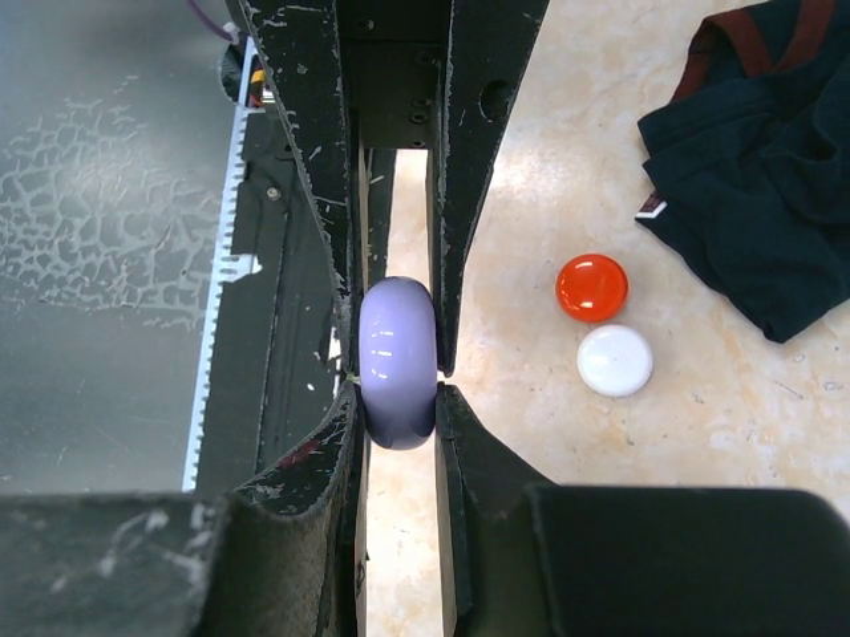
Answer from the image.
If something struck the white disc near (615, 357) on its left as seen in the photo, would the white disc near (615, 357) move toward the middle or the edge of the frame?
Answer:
the edge
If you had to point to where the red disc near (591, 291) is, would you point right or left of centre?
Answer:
right
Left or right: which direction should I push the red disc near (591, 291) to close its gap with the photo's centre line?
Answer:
left
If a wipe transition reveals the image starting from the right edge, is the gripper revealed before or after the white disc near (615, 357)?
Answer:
after
